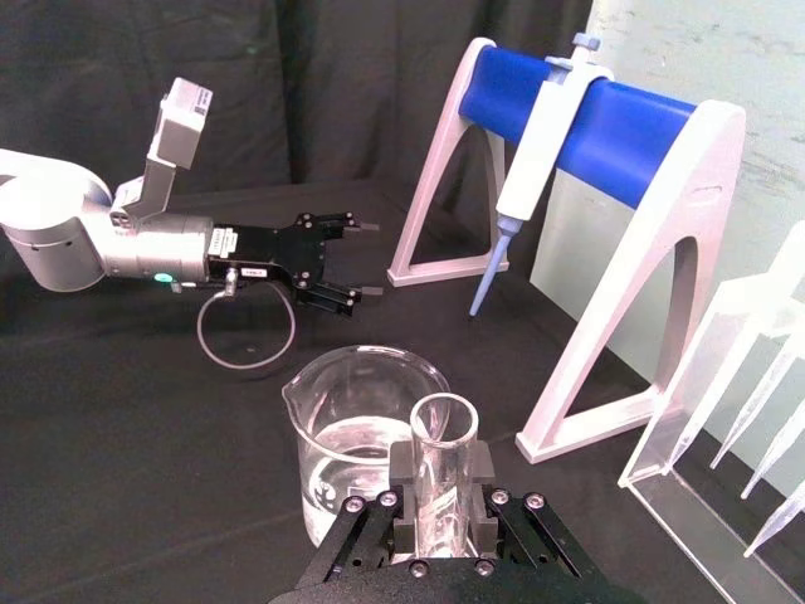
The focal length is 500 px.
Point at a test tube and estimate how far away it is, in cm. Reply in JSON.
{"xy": [443, 496], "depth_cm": 14.1}
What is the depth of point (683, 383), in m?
0.324
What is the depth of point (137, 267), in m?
0.397
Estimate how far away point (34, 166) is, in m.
0.395
